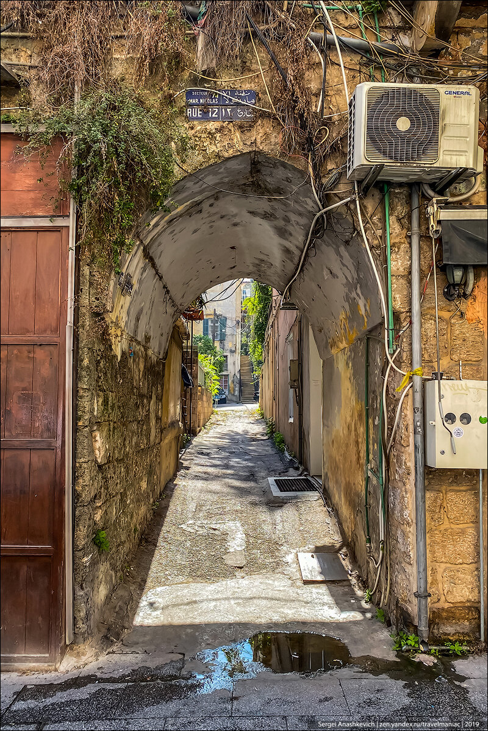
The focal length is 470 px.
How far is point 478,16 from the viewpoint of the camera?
3.57m

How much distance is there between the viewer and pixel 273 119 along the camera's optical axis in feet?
12.2

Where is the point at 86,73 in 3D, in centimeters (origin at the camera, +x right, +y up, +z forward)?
(-115, 215, 348)

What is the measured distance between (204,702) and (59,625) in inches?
43.4

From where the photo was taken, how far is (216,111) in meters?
3.70

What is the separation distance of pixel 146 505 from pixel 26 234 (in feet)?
11.5

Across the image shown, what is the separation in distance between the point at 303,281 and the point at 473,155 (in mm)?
3147

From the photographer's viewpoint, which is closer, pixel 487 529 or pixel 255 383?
pixel 487 529

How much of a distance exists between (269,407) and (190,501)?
42.6ft

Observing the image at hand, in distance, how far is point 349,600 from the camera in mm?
4176

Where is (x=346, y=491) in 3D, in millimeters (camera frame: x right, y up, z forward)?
(1138, -1402, 5277)

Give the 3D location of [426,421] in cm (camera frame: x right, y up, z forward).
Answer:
(131, -41, 341)

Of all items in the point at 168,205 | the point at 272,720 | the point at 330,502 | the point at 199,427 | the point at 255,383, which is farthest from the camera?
the point at 255,383

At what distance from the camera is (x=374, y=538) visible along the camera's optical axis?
13.4ft

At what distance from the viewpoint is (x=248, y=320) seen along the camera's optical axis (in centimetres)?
2545

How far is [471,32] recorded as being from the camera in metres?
3.57

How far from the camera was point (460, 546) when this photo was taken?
3432 mm

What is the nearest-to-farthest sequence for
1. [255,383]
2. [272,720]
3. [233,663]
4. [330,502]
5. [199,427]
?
[272,720] → [233,663] → [330,502] → [199,427] → [255,383]

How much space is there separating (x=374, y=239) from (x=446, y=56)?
1.45 meters

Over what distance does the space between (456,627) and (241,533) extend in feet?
9.57

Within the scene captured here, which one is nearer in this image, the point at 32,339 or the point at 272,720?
the point at 272,720

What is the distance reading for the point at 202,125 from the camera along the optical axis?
3.72m

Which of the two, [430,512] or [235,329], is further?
[235,329]
